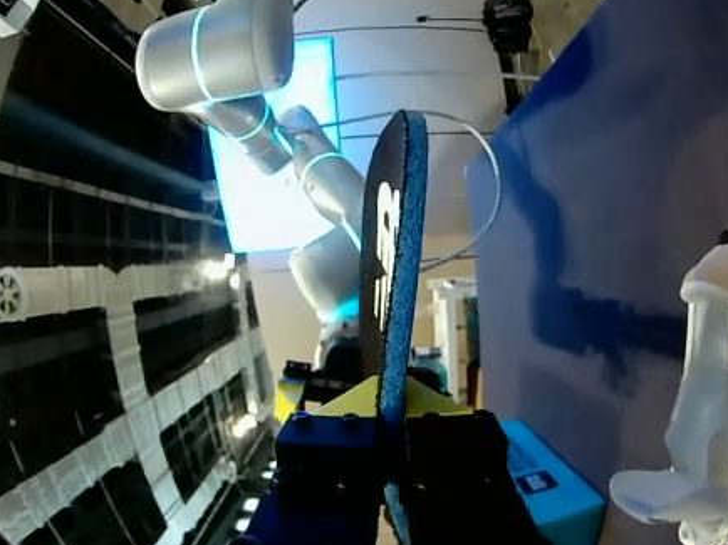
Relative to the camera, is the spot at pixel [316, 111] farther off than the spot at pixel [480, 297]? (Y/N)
Y.

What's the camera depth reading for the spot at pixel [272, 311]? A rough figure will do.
2.4 metres.

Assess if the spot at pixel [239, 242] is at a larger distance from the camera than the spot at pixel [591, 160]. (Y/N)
Y.

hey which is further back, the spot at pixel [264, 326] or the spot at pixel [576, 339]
The spot at pixel [264, 326].

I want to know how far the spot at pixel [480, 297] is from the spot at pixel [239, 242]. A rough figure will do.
1.3 metres.

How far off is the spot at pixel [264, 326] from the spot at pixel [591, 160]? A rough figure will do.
2.3 metres.

